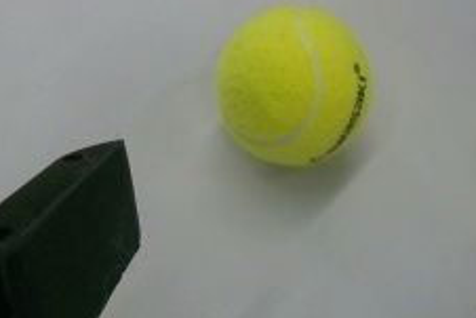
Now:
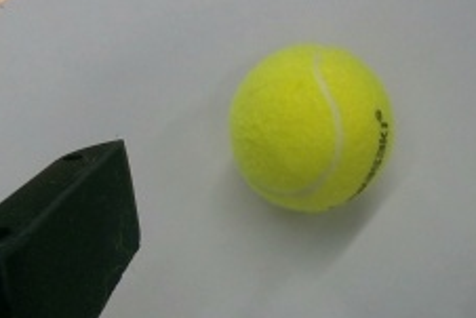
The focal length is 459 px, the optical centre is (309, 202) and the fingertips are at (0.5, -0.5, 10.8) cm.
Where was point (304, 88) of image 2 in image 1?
[286, 39]
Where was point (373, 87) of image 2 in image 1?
[352, 43]
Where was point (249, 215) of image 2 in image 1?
[238, 173]
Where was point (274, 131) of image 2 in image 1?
[258, 78]
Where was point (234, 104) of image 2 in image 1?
[222, 58]
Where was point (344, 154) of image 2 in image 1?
[324, 101]
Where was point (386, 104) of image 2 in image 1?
[364, 61]
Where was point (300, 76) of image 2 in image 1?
[282, 28]
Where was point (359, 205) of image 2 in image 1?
[341, 160]
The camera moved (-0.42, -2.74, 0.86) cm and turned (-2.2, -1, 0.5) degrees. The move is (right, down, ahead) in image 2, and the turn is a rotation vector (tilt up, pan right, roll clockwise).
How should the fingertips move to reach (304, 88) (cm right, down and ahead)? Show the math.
Match in image 1: (286, 39)
Lens distortion: small
Without the rotation = (286, 39) rotated by (2.2, 1, -0.5) degrees = (292, 19)
Parallax in y = 19 − 88 = -69 px
Pixels from centre = 19 − 202 = -183 px
Depth = (focal length × move down − pixels from centre × move ahead) / parallax = (459 × (-2.74) − (-183) × 0.86) / (-69) = (-1257.66 − (-157.38)) / (-69) = -1100.28 / (-69) = 15.9 cm
Right of the camera = (x − centre x) × depth / focal length = (304 − 309) × 15.9 / 459 = -0.2 cm
Down from the camera = (y − centre y) × depth / focal length = (88 − 202) × 15.9 / 459 = -3.9 cm
Offset = (right, down, depth) − fingertips = (-0.2, -3.9, 15.9) − (0.5, -0.5, 10.8) = (-0.7, -3.4, 5.1) cm
Between the fingers? no
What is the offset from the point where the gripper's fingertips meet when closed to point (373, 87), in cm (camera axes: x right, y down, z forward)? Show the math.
Match in image 1: (352, 43)
Lens distortion: small
Without the rotation = (352, 43) rotated by (2.2, 1, -0.5) degrees = (359, 22)
Parallax in y = 22 − 87 = -65 px
Pixels from centre = 22 − 202 = -180 px
Depth = (focal length × move down − pixels from centre × move ahead) / parallax = (459 × (-2.74) − (-180) × 0.86) / (-65) = (-1257.66 − (-154.8)) / (-65) = -1102.86 / (-65) = 17.0 cm
Right of the camera = (x − centre x) × depth / focal length = (373 − 309) × 17.0 / 459 = 2.4 cm
Down from the camera = (y − centre y) × depth / focal length = (87 − 202) × 17.0 / 459 = -4.3 cm
Offset = (right, down, depth) − fingertips = (2.4, -4.3, 17.0) − (0.5, -0.5, 10.8) = (1.9, -3.8, 6.2) cm
Between the fingers? no
